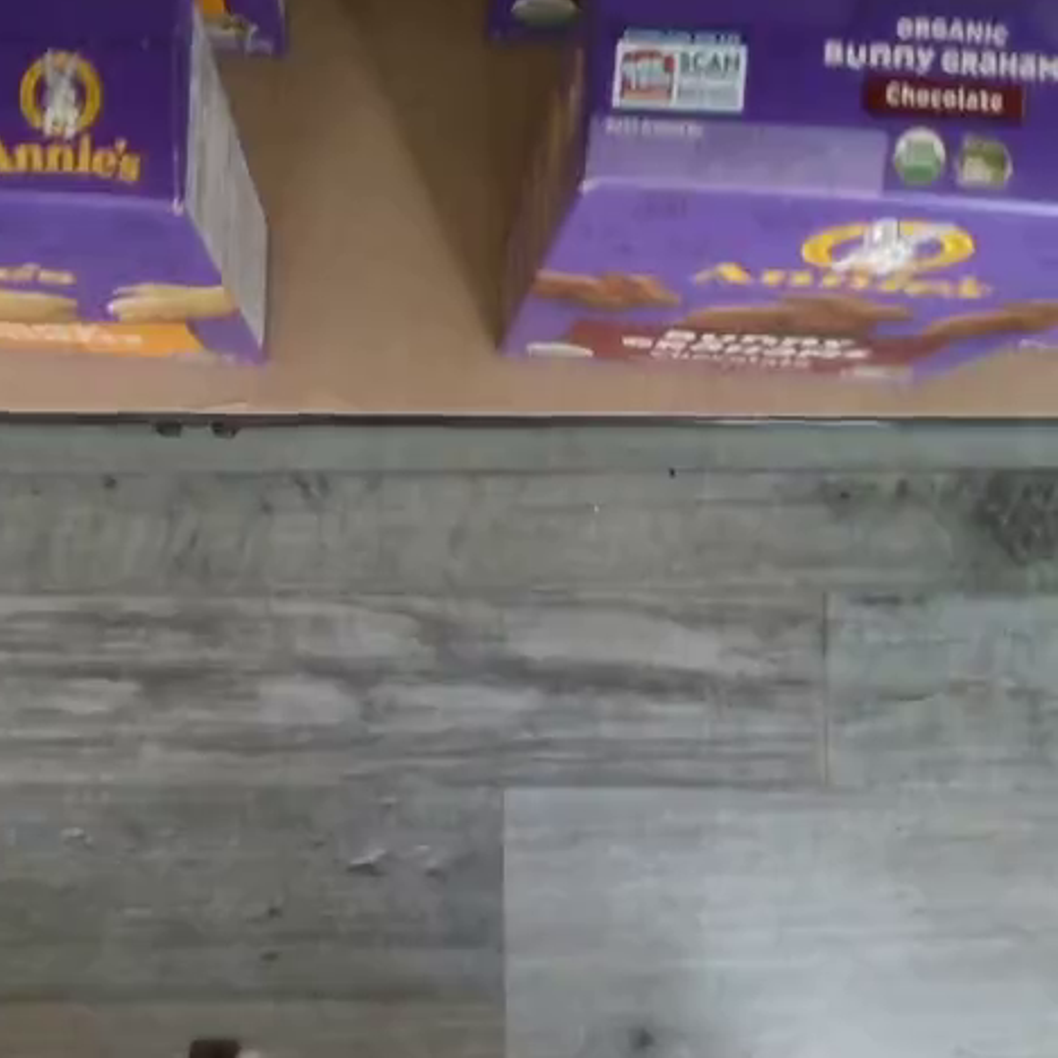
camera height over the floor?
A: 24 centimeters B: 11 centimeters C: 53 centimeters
C

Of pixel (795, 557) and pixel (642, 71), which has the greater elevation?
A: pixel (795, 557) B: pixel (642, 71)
B

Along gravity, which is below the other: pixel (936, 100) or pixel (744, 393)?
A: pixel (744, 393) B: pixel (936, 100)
A

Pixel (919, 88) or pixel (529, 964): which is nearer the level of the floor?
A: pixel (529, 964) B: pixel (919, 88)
A

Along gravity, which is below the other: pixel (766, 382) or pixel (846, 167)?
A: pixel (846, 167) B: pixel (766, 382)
B

